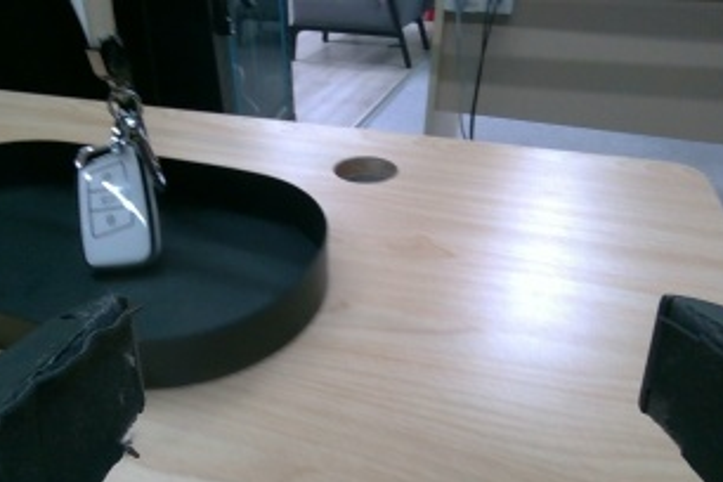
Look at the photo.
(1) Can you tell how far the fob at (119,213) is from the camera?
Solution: The camera sees the fob at (119,213) at a depth of 276 mm.
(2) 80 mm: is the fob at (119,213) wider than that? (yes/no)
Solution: No.
